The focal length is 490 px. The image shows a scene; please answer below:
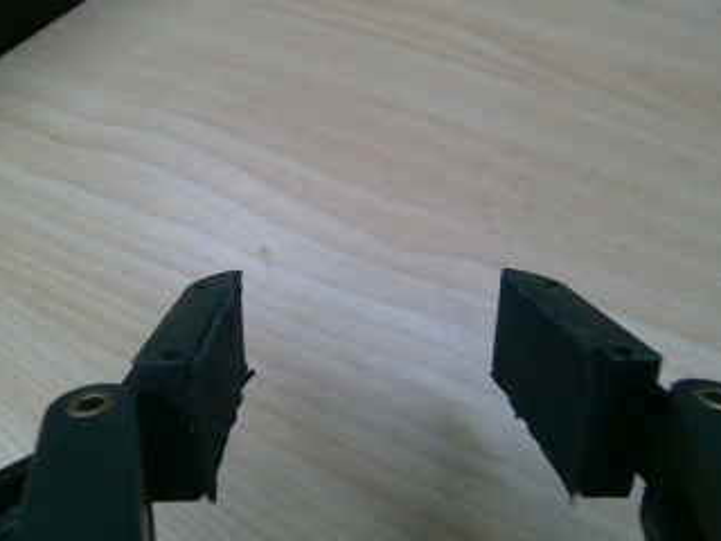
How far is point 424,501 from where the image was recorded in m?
0.115

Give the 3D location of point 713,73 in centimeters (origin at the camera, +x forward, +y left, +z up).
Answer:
(19.4, -13.4, 7.5)

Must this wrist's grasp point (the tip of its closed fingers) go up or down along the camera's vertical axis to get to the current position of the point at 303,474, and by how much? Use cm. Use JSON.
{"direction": "down", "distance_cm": 4.3}

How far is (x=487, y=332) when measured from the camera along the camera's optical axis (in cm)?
13.7

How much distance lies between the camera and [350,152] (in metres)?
0.173

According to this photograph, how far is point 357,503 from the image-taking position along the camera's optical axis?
114mm

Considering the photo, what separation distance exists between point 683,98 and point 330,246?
0.145 m

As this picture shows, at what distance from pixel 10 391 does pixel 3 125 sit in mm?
115

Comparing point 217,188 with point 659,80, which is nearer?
point 217,188

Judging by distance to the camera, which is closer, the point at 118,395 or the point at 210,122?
the point at 118,395

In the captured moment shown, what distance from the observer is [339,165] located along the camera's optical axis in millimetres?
169

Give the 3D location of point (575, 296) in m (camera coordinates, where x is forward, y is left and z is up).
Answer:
(0.086, -0.036, -0.004)

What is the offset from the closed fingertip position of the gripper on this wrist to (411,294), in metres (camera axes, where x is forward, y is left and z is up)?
(0.031, -0.013, 0.000)

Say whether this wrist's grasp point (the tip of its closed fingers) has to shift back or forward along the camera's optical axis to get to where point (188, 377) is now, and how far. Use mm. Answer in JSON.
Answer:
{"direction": "back", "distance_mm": 48}

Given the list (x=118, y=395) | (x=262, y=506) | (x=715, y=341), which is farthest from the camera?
(x=715, y=341)

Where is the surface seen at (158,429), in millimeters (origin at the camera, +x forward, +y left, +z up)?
(66, 28, -22)

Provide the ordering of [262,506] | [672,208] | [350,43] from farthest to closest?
1. [350,43]
2. [672,208]
3. [262,506]

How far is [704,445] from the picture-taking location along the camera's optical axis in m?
0.058

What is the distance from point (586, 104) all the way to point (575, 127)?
14mm

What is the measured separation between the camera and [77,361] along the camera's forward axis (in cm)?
13.1

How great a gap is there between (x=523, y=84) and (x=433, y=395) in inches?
5.09

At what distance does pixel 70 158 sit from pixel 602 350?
180 mm

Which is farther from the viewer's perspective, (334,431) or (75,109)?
(75,109)

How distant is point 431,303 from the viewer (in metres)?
0.142

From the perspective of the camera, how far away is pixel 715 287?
145 millimetres

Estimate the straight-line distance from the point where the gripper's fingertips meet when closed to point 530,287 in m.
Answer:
0.037

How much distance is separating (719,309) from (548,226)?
0.164ft
